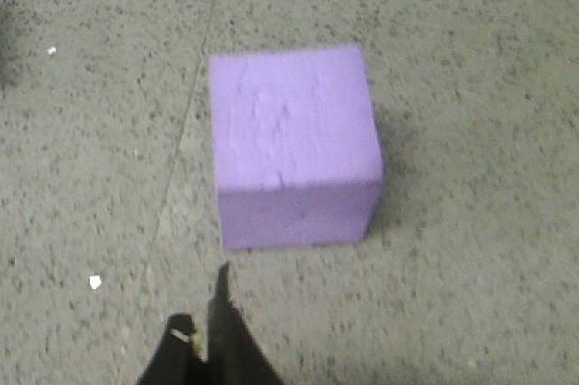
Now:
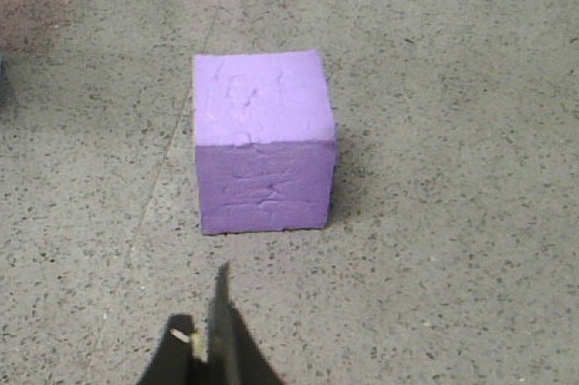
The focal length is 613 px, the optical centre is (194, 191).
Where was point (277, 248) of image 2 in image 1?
[307, 268]
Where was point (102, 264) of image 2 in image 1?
[117, 289]
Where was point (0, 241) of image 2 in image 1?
[3, 260]
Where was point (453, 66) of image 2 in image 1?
[511, 21]
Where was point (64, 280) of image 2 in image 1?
[76, 309]
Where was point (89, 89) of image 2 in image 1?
[85, 57]
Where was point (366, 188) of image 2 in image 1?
[406, 190]
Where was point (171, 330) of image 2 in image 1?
on the gripper
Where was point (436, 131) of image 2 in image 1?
[487, 111]
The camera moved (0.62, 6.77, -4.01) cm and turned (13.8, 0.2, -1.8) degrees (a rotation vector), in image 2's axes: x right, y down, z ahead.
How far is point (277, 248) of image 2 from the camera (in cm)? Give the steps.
In image 1: (307, 268)
Lens distortion: small
With the camera's turn undone = (307, 268) rotated by (-13.8, -0.2, 1.8) degrees = (307, 430)
Parallax in y = 430 − 248 = 182 px
Pixels from centre = 430 − 191 = 239 px
Depth = (focal length × move down − pixels from centre × move ahead) ÷ parallax = (613 × 6.77 − 239 × (-4.01)) ÷ 182 = (4150.01 − (-958.39)) ÷ 182 = 5108.4 ÷ 182 = 28.1 cm
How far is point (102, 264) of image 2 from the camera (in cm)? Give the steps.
In image 1: (117, 289)
Lens distortion: small
With the camera's turn undone = (117, 289) rotated by (-13.8, -0.2, 1.8) degrees = (104, 447)
Parallax in y = 447 − 264 = 183 px
Pixels from centre = 447 − 191 = 256 px
Depth = (focal length × move down − pixels from centre × move ahead) ÷ parallax = (613 × 6.77 − 256 × (-4.01)) ÷ 183 = (4150.01 − (-1026.56)) ÷ 183 = 5176.57 ÷ 183 = 28.3 cm
